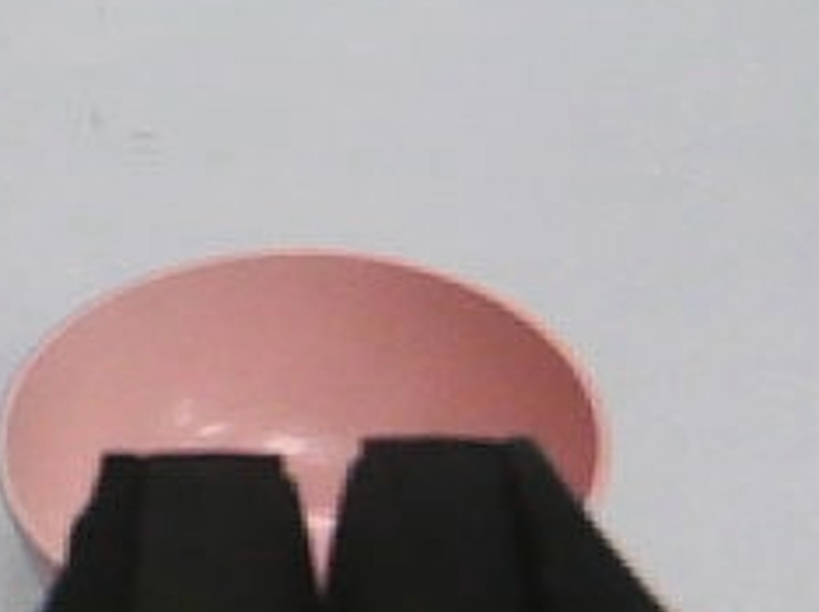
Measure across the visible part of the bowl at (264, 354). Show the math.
True span ≈ 13.4 cm
Edges: (0, 411), (595, 403)
Apparent span = sqrt((595 - 0)^2 + (411 - 403)^2) = 595 px
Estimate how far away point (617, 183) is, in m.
0.587
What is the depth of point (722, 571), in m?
0.423
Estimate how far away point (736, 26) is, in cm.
69.8
